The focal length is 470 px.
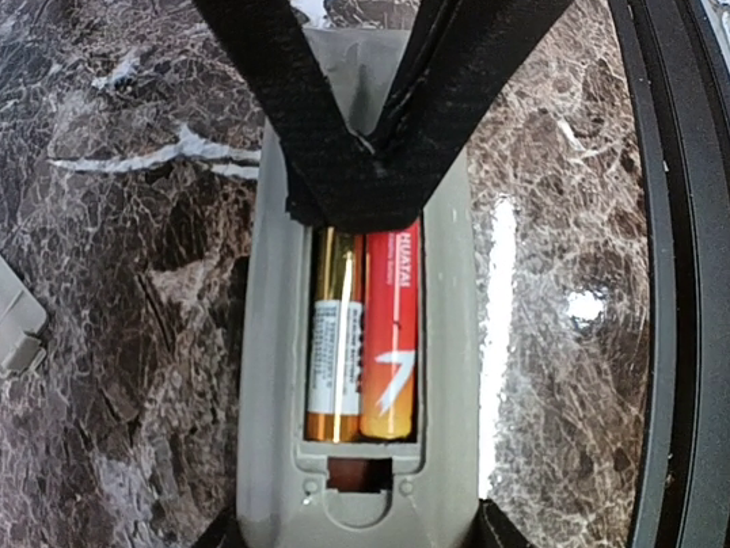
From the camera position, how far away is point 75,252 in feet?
0.36

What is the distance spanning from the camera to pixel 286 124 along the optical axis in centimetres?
6.3

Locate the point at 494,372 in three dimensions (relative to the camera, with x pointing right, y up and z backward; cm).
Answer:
(3.1, -2.3, -10.7)

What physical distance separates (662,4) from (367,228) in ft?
0.60

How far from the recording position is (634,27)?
145 millimetres

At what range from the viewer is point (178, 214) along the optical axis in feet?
0.38

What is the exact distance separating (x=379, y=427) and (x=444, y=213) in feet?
0.15

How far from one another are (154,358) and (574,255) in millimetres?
111

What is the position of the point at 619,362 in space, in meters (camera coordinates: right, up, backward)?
(0.067, -0.023, -0.109)

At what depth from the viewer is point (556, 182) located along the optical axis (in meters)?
0.12

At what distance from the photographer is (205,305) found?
0.11 m

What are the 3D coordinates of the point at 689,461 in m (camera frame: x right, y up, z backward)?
(0.092, -0.052, -0.102)

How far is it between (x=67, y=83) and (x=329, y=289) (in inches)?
4.78

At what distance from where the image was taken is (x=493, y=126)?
12.6 centimetres

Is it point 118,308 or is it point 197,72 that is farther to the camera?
point 197,72

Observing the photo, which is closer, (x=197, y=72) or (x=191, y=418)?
(x=191, y=418)

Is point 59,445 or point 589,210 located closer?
point 59,445

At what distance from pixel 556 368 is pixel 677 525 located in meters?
0.06

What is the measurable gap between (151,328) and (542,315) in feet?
0.32

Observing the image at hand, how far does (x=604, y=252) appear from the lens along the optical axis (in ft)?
0.38

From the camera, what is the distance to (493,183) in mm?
121
